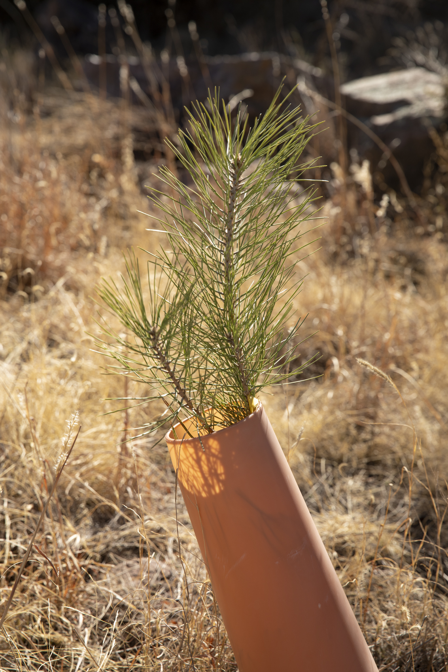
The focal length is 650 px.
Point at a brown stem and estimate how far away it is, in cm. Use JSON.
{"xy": [228, 270], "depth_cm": 59.2}
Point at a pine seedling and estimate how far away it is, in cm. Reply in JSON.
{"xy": [220, 269], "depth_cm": 59.7}
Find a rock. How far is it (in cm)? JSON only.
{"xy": [397, 117], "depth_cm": 274.8}
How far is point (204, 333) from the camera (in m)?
0.60
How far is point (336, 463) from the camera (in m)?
1.12
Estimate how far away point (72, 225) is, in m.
1.79
